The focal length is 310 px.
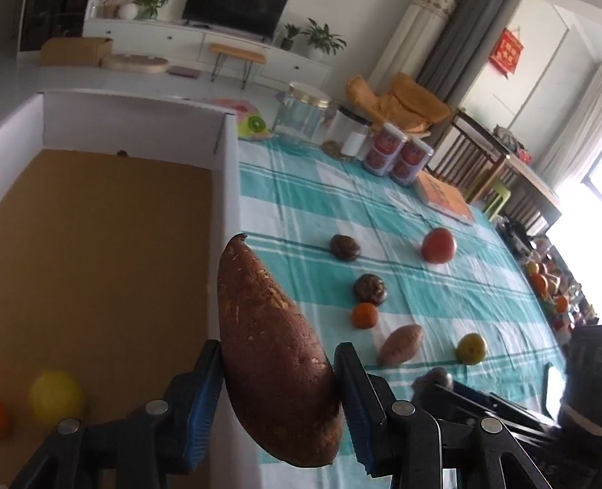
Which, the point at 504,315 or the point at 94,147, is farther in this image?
the point at 504,315

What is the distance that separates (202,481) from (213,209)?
30.5cm

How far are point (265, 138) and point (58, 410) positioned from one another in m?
0.554

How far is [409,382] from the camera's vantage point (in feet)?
1.064

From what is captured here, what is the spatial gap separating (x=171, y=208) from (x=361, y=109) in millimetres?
1903

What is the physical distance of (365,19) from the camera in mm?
2323

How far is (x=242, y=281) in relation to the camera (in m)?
0.114

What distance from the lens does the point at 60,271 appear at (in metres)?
0.232

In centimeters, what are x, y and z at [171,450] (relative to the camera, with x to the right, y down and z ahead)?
(-3.1, 4.9, 5.6)

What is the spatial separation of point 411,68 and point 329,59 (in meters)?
0.781

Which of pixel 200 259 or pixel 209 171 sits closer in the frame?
pixel 200 259

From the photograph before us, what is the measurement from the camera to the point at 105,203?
31.3 centimetres

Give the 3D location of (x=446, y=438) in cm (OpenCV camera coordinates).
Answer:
(4.1, 5.1, 6.4)

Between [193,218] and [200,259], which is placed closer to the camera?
[200,259]

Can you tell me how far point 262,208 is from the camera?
435 millimetres

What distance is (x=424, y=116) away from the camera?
2.205 m

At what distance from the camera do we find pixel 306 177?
552 mm
